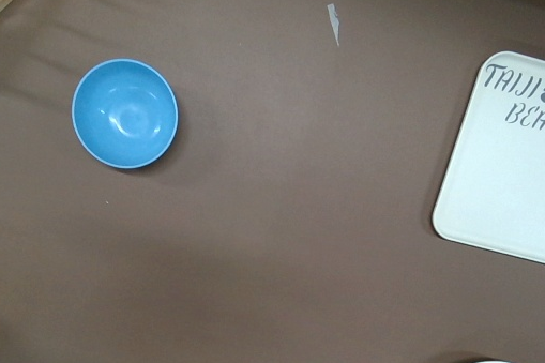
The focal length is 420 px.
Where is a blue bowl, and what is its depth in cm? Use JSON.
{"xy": [123, 102], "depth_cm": 55.2}
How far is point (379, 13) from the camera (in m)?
0.552
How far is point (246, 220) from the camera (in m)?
0.600
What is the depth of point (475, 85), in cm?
56.7
